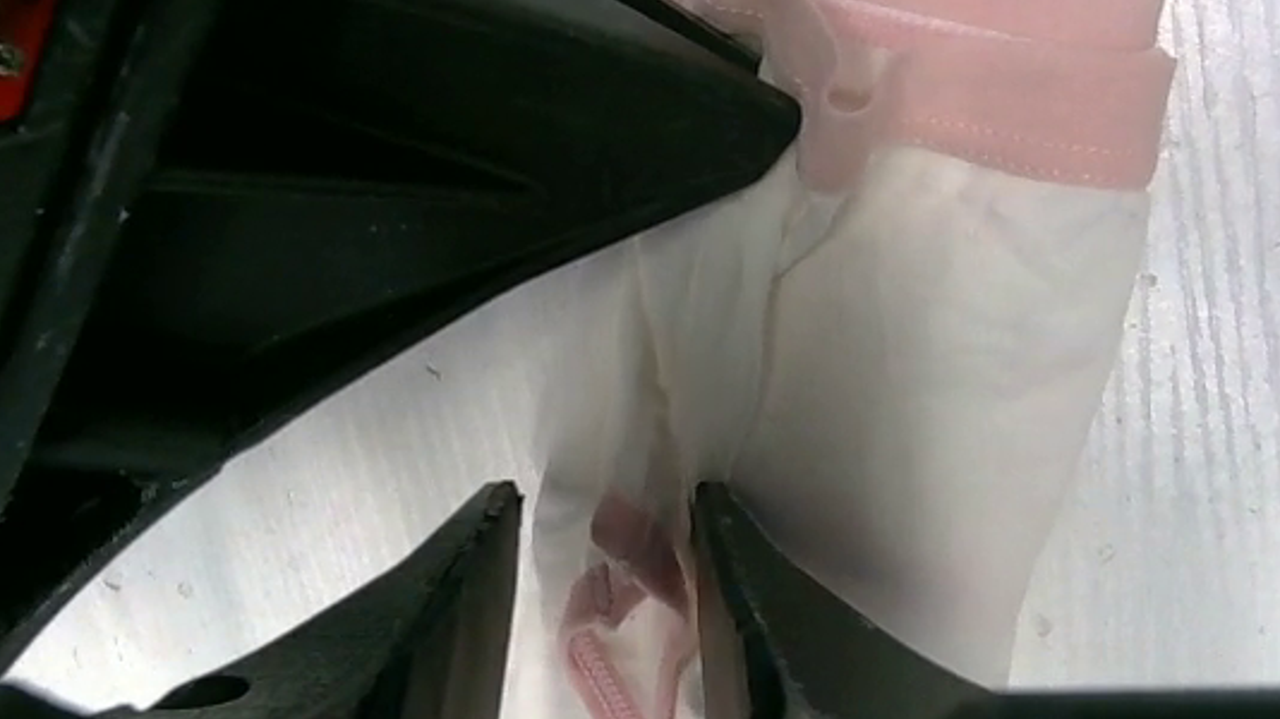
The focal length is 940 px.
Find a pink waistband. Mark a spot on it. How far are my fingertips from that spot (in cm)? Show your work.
Where the fingertips would meet: pixel (611, 497), depth ≈ 14.8 cm
Pink waistband: pixel (995, 53), depth ≈ 12.6 cm
Ahead = object depth − fingertip depth = 12.6 − 14.8 = -2.2 cm
Right of the fingertips ≈ 5.3 cm
Down from the fingertips ≈ -6.4 cm
Total distance = √(ahead² + right² + down²) = √((-2.2)² + 5.3² + (-6.4)²) = 8.6 cm
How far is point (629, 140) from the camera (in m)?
0.11
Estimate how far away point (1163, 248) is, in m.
0.13
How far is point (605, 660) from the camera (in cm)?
15.9
